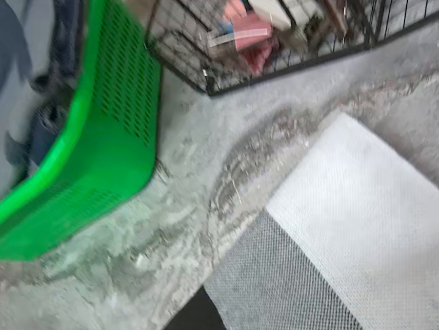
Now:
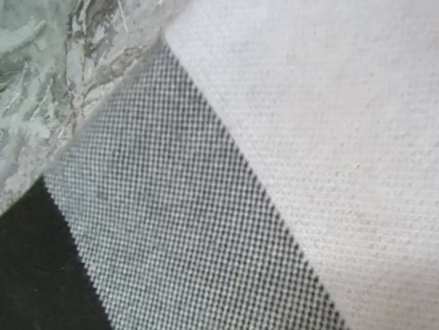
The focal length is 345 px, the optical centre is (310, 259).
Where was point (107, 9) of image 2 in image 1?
[230, 194]
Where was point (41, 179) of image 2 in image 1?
[202, 286]
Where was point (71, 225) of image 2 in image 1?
[219, 308]
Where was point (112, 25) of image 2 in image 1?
[233, 202]
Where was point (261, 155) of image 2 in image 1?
[317, 256]
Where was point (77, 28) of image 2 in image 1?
[214, 206]
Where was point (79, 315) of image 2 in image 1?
out of view
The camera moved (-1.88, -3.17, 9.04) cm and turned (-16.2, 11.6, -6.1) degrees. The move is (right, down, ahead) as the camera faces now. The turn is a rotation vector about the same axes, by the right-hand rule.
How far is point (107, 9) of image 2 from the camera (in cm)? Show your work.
Same point in image 1: (230, 194)
Lens distortion: small, but non-square pixels can throw off triangulation
Estimated depth ≈ 16.4 cm
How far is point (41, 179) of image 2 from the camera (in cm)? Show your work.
Same point in image 1: (202, 286)
Lens distortion: small, but non-square pixels can throw off triangulation
Estimated depth ≈ 14.5 cm
